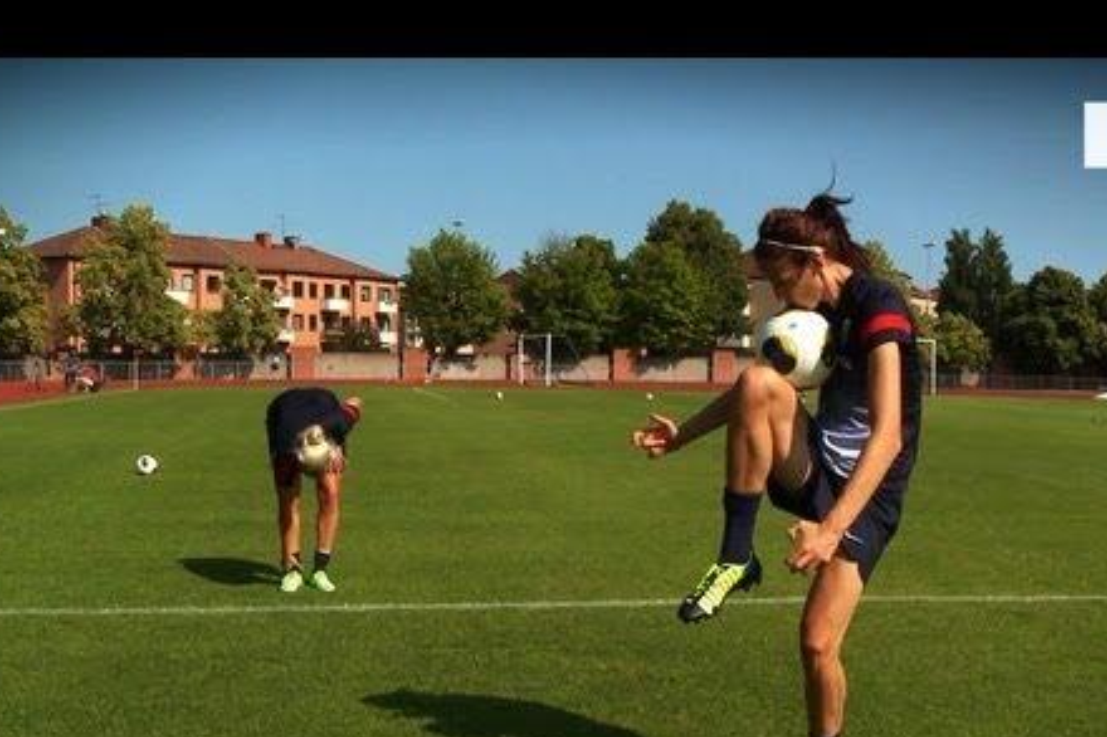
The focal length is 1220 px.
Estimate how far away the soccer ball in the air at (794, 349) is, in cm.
405.9
